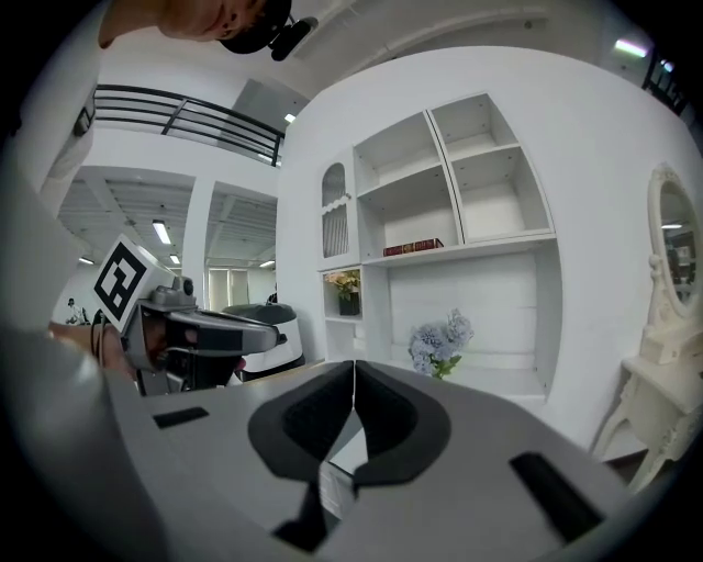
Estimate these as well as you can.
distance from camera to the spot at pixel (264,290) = 5961 millimeters
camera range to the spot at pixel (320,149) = 1314 millimeters
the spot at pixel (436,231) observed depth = 733 millimeters
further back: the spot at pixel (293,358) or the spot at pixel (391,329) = the spot at pixel (293,358)
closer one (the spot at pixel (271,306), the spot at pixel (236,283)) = the spot at pixel (271,306)
